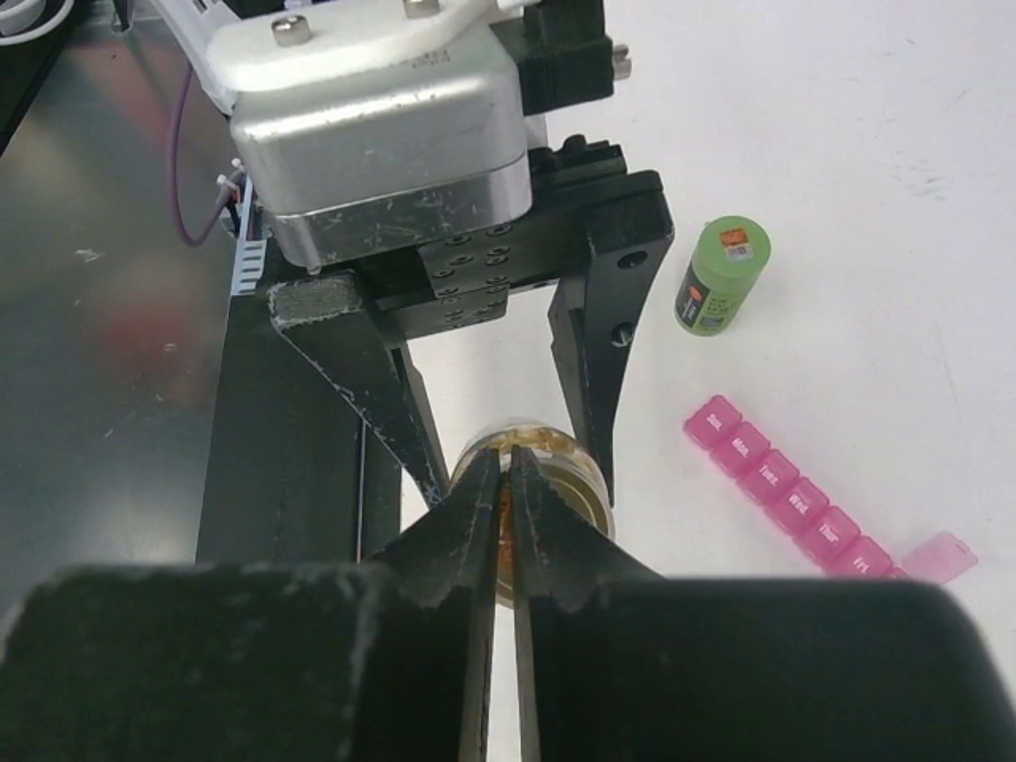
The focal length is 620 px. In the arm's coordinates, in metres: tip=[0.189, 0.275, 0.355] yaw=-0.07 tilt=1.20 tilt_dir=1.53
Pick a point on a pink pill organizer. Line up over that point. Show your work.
Pink pill organizer: at (738, 448)
Spot straight below the gripper: (544, 552)
Gap right in the image ≈ 0.148 m
Gap up in the image ≈ 0.074 m
Image right, in the arm's axes = (cos(yaw), sin(yaw)) = (cos(-0.07), sin(-0.07)) = (0.998, -0.070)
Image up, in the arm's axes = (-sin(yaw), cos(yaw)) = (0.070, 0.998)
Move = gap right · image right + gap up · image up = 0.148 · (0.998, -0.070) + 0.074 · (0.070, 0.998) = (0.153, 0.063) m
Goal = tip + move = (0.189, 0.275) + (0.153, 0.063) = (0.342, 0.338) m
Distance to move = √(0.153² + 0.063²) = 0.165 m
Already lined up (within 0.02 m)? 0.165 ≥ 0.02, so no
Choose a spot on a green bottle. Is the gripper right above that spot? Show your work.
Green bottle: at (732, 253)
Spot straight below the gripper: (544, 552)
Gap right in the image ≈ 0.136 m
Gap up in the image ≈ 0.192 m
Image right, in the arm's axes = (cos(yaw), sin(yaw)) = (cos(-0.07), sin(-0.07)) = (0.998, -0.070)
Image up, in the arm's axes = (-sin(yaw), cos(yaw)) = (0.070, 0.998)
Move = gap right · image right + gap up · image up = 0.136 · (0.998, -0.070) + 0.192 · (0.070, 0.998) = (0.149, 0.182) m
Goal = tip + move = (0.189, 0.275) + (0.149, 0.182) = (0.338, 0.457) m
Distance to move = √(0.149² + 0.182²) = 0.235 m
Lined up (within 0.02 m)? 0.235 ≥ 0.02, so no
